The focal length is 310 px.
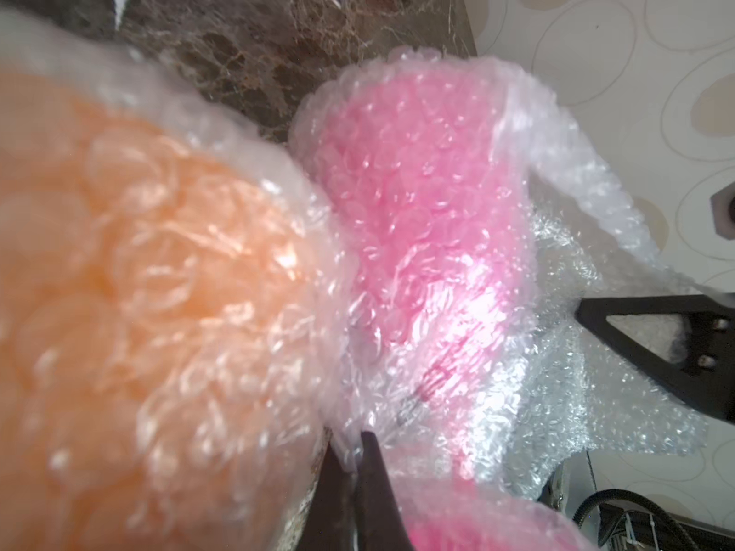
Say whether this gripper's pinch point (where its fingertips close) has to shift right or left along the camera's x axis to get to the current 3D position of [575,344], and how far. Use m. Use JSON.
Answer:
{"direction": "right", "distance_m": 0.142}

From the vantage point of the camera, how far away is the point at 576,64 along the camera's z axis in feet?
1.34

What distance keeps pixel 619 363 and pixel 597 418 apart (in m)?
0.04

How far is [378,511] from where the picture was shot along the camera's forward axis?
6.5 cm

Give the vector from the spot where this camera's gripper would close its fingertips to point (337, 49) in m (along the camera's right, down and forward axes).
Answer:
(-0.015, -0.192, 0.110)

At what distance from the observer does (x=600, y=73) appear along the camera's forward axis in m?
0.40

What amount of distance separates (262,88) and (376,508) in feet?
0.58

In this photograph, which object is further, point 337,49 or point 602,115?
point 602,115

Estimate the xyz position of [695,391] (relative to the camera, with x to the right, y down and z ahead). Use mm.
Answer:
(182, 61, 184)

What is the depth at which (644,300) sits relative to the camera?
0.21 metres

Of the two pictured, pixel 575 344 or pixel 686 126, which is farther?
pixel 686 126

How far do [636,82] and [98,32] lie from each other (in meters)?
0.52

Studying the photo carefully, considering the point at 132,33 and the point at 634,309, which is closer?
the point at 132,33

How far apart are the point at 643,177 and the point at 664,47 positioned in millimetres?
133

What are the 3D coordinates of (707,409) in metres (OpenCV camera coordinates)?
(0.184, 0.068, 0.179)

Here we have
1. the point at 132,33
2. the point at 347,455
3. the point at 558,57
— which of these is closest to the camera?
the point at 347,455

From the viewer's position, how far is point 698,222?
1.303 ft

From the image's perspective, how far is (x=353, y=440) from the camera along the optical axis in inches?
3.34

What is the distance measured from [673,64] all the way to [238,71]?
1.556ft

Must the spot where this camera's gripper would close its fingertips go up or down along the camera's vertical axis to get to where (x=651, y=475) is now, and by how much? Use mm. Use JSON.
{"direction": "down", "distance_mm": 254}

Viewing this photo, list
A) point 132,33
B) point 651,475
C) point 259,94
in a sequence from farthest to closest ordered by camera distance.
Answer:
point 651,475, point 259,94, point 132,33

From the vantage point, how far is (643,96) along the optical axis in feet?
1.26

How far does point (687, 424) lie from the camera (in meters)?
0.20

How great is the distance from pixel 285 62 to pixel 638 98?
437 mm

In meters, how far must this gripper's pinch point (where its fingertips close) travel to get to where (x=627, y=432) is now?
0.21

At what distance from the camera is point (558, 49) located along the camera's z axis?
41.3 centimetres

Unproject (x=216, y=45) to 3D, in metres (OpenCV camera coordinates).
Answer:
(-0.072, -0.103, 0.143)
